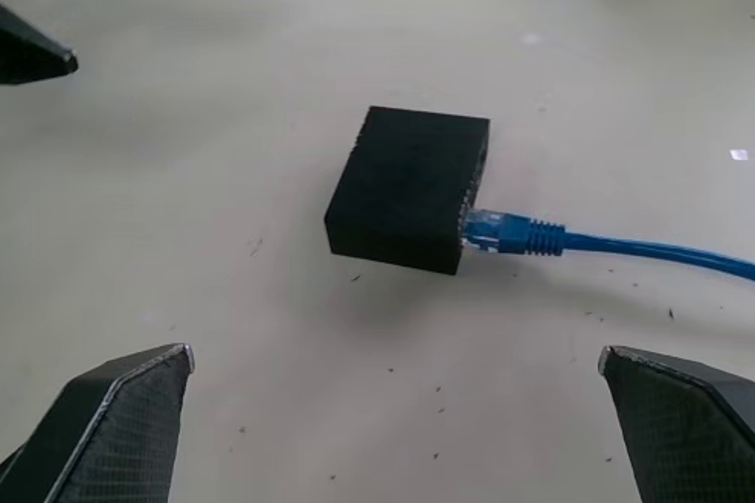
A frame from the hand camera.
Let's figure out how wide the small black box is. Give it in millimetres. ~43 millimetres
What is the depth value of the small black box, in millimetres? ~190 millimetres
